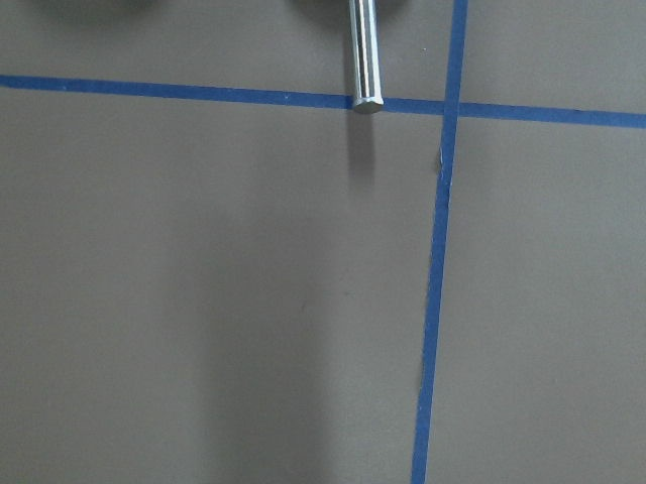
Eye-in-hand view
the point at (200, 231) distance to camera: 0.344 m.
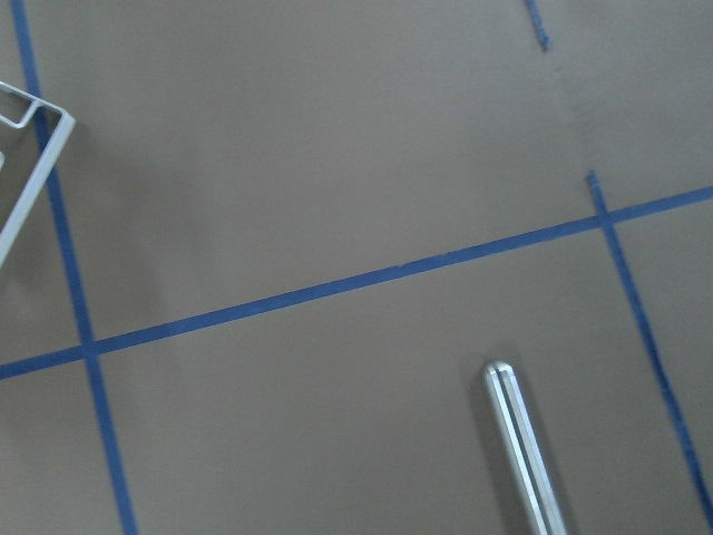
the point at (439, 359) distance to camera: 0.380 m.
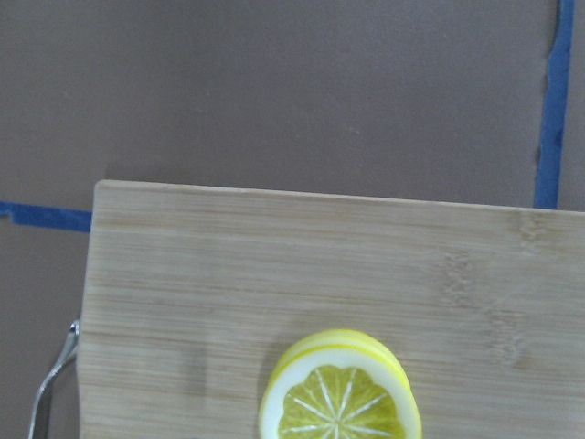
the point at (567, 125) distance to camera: 0.192 m.
